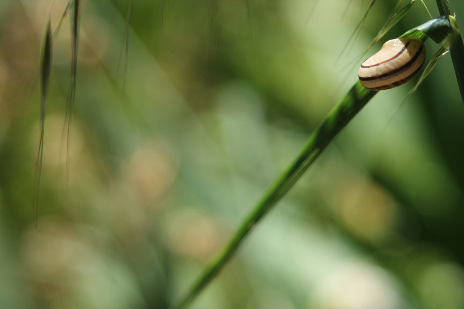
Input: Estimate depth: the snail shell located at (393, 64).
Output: About 88 millimetres.
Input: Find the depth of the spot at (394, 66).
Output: About 87 millimetres.
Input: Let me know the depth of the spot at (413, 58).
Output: About 86 millimetres.
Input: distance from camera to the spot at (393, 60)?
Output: About 88 millimetres.
